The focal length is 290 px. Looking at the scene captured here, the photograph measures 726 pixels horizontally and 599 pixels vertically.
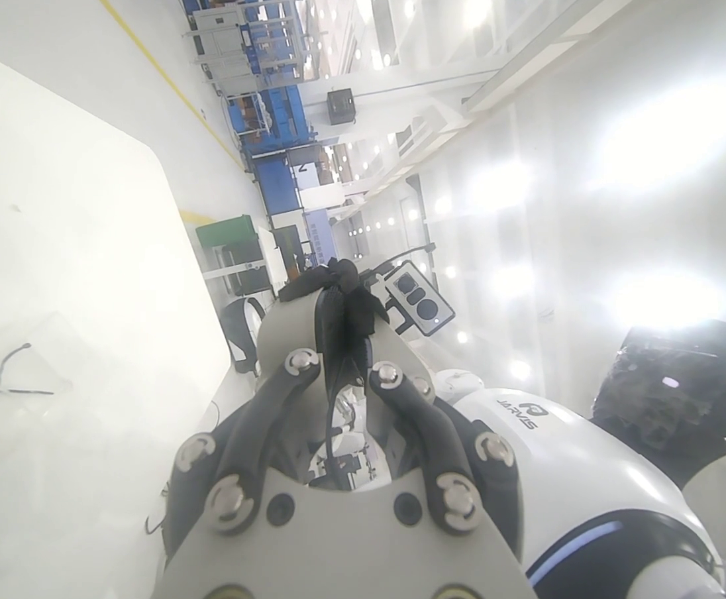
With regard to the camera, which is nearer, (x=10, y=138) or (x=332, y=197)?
(x=10, y=138)

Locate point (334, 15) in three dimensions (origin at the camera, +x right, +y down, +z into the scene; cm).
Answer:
(-50.1, -480.7, 498.6)

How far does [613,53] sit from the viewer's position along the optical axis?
329.5 centimetres

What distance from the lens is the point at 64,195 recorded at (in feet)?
1.277

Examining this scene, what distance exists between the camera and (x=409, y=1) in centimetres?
465.7

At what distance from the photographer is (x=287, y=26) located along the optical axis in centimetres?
417.2

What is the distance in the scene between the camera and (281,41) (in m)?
4.188

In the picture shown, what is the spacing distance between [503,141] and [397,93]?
6.271ft

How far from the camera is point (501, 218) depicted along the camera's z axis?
492.9 cm

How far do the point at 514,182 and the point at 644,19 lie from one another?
6.299 feet

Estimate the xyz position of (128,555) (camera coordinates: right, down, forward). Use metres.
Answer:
(-0.299, 0.325, 0.364)

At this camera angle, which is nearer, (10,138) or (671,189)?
(10,138)

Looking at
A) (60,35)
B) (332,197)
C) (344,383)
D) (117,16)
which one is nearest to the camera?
(344,383)

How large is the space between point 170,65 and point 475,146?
4.466 metres

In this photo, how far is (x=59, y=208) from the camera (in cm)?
37.6

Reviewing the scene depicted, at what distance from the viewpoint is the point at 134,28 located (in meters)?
2.266

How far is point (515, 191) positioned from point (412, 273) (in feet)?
16.919
